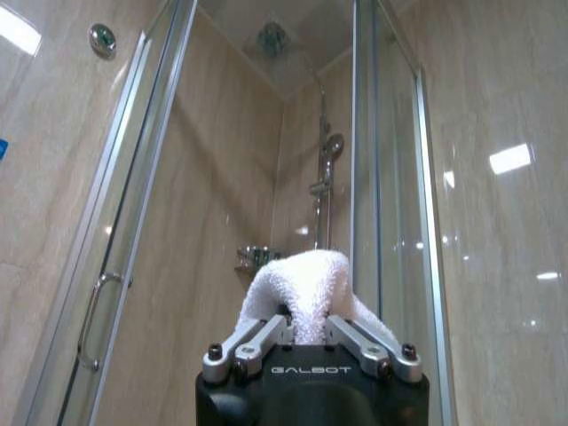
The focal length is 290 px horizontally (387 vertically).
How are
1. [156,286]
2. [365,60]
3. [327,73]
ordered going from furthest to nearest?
[327,73] > [156,286] > [365,60]

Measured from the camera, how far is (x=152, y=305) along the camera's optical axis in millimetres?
1145

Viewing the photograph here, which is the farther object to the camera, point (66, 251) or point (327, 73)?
point (327, 73)

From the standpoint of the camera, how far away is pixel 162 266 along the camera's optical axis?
47.26 inches

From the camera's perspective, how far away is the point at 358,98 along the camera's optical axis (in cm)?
83.0

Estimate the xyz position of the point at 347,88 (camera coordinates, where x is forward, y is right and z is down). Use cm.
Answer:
(149.4, 31.0, -49.9)

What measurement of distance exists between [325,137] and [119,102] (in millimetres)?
971

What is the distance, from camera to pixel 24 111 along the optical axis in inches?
38.18

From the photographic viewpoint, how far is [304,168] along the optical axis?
64.13 inches

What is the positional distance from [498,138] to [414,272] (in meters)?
0.441

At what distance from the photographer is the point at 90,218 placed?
1012mm

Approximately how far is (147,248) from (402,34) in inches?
47.11

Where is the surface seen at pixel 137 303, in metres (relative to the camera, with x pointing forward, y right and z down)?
(1.105, -0.576, 0.249)

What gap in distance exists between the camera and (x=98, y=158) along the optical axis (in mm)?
1098

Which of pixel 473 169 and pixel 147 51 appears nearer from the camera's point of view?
pixel 473 169

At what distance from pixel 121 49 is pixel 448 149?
1372 mm

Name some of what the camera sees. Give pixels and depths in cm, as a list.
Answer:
- towel [299, 294]: 19.4 cm

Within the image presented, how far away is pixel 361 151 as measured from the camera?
797 millimetres
